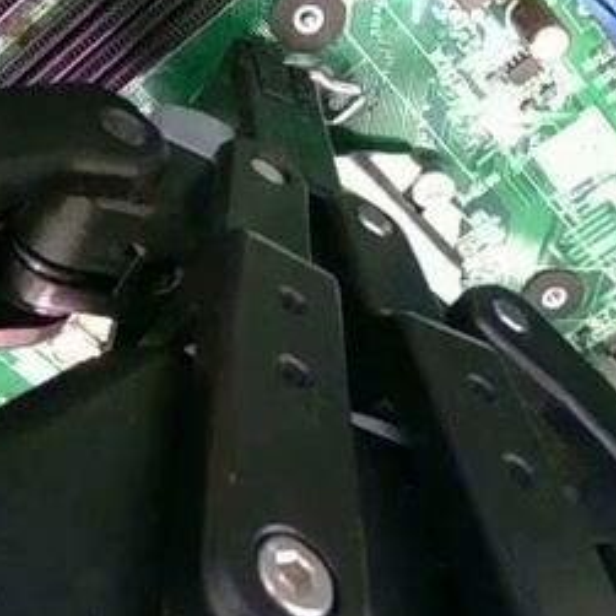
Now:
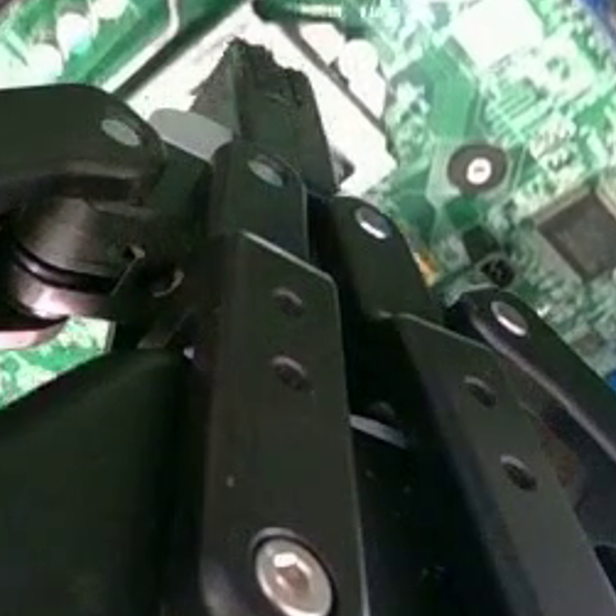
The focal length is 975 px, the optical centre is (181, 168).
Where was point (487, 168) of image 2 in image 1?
[562, 294]
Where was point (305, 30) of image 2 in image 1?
[378, 159]
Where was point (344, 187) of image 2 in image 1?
hidden
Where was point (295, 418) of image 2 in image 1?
on the gripper
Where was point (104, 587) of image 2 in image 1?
on the gripper
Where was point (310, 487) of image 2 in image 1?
on the gripper
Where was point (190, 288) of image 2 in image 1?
on the gripper
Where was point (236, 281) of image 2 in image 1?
on the gripper
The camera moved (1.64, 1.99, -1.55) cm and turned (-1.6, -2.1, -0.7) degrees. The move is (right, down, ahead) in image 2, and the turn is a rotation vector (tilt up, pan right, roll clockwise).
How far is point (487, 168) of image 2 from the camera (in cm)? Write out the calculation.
Match in image 1: (562, 294)
Lens distortion: small
Without the rotation = (562, 294) rotated by (1.6, 2.1, 0.7) degrees = (601, 273)
Parallax in x = 601 − 487 = 114 px
Pixels from centre = 601 − 181 = 420 px
Depth = (focal length × move right − pixels from centre × move ahead) ÷ parallax = (975 × 1.64 − 420 × (-1.55)) ÷ 114 = (1599 − (-651)) ÷ 114 = 2250 ÷ 114 = 19.7 cm
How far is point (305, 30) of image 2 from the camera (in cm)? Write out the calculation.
Match in image 1: (378, 159)
Lens distortion: small
Without the rotation = (378, 159) rotated by (1.6, 2.1, 0.7) degrees = (416, 134)
Parallax in x = 416 − 305 = 111 px
Pixels from centre = 416 − 181 = 235 px
Depth = (focal length × move right − pixels from centre × move ahead) ÷ parallax = (975 × 1.64 − 235 × (-1.55)) ÷ 111 = (1599 − (-364.25)) ÷ 111 = 1963.25 ÷ 111 = 17.7 cm
